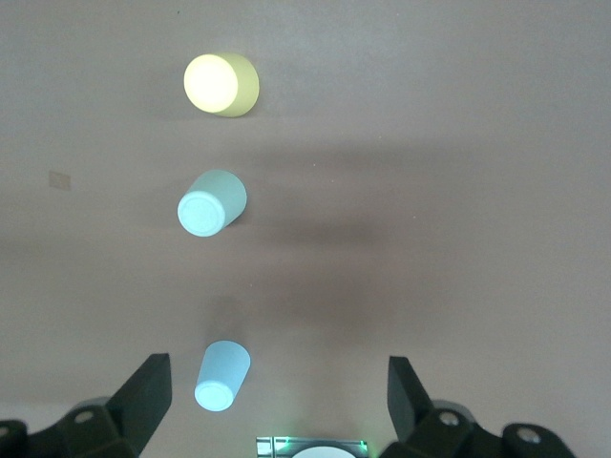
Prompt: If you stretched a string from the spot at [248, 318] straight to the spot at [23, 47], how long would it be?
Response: About 46.0 centimetres apart.

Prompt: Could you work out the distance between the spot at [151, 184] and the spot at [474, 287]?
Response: I get 48.3 centimetres.

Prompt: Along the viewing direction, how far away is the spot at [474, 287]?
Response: The camera is 53.8 centimetres from the spot at [474, 287].

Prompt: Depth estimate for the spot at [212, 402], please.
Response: 52.3 centimetres or so.

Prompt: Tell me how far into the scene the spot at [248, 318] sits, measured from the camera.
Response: 57.3 centimetres.

